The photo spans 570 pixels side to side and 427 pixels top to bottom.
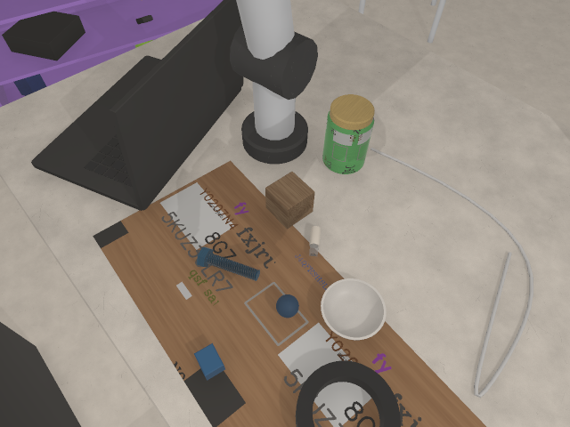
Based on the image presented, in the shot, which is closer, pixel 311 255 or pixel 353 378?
pixel 353 378

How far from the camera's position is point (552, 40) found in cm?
222.8

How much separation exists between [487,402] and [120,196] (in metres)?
0.55

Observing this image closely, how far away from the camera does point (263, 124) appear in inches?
25.54

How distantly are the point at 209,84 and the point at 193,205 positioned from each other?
7.45 inches

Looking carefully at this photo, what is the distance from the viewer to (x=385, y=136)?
2.380ft

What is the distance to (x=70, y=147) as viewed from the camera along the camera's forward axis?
0.68m

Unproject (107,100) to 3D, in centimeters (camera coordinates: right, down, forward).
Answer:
(-31.6, -20.1, 75.1)

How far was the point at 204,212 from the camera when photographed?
0.63 m

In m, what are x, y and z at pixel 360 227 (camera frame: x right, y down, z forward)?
(0.110, 0.020, 0.616)

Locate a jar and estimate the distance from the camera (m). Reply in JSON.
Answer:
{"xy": [347, 133], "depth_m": 0.598}

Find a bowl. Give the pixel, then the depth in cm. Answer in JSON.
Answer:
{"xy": [353, 309], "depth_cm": 53.7}

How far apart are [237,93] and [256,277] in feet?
1.26

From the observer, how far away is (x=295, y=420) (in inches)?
18.31

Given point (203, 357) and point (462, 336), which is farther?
point (462, 336)

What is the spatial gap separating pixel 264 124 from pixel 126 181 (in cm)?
22.7

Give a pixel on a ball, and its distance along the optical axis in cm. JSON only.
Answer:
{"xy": [287, 306], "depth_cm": 51.3}

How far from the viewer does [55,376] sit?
47.75 inches

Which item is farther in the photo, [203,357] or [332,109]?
[332,109]

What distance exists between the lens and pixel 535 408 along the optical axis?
476 mm
